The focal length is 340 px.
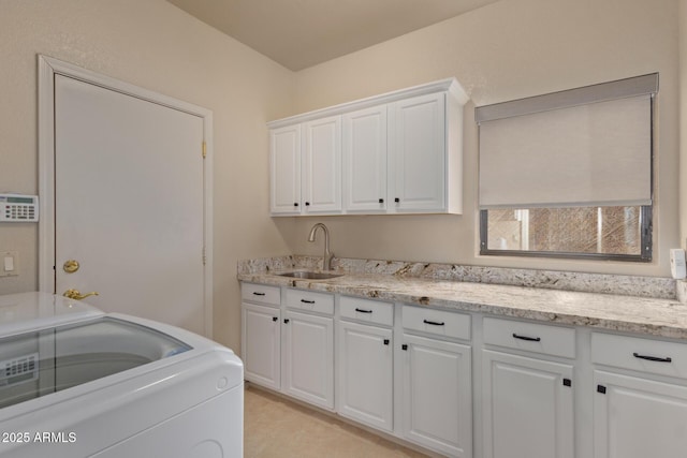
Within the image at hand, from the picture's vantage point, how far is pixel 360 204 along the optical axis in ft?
8.23

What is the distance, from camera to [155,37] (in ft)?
7.25

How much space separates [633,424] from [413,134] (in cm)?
183

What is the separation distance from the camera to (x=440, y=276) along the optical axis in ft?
8.14

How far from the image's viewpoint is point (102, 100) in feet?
6.40

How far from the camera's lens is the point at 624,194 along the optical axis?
1.92m

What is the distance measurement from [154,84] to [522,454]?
2974mm

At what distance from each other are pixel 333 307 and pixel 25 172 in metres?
1.80

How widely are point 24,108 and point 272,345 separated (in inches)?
78.7

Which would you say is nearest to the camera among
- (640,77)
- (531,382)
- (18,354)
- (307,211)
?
(18,354)

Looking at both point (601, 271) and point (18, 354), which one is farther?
point (601, 271)

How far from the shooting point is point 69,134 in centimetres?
181

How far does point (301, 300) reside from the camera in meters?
2.36

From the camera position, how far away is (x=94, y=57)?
76.0 inches

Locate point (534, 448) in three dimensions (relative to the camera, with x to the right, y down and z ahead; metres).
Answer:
(0.89, 1.03, 1.57)

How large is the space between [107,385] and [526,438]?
1752mm

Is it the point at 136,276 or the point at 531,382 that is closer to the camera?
the point at 531,382

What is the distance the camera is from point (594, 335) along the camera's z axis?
1.46 meters

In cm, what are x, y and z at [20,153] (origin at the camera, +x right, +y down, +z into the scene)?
(-159, -37, 166)

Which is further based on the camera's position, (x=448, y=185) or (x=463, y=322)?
(x=448, y=185)

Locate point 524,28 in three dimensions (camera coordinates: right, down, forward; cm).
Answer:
(119, -132, 222)

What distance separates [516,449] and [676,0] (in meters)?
2.48

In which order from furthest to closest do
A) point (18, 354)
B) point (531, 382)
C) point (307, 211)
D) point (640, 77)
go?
point (307, 211) > point (640, 77) > point (531, 382) > point (18, 354)
